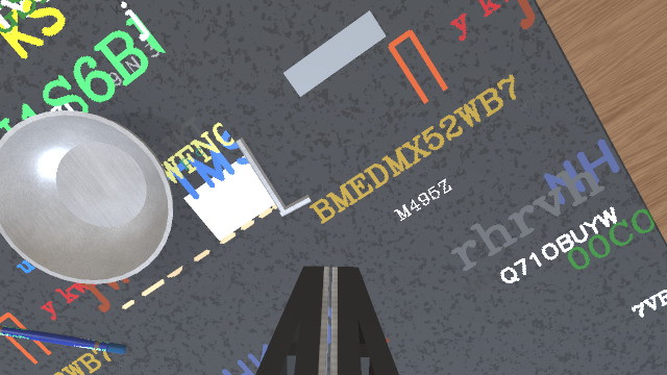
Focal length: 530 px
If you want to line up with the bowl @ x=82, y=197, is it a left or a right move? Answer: left
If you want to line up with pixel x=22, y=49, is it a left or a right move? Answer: left
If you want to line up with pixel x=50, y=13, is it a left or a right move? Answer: left
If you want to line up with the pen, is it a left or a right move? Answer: left
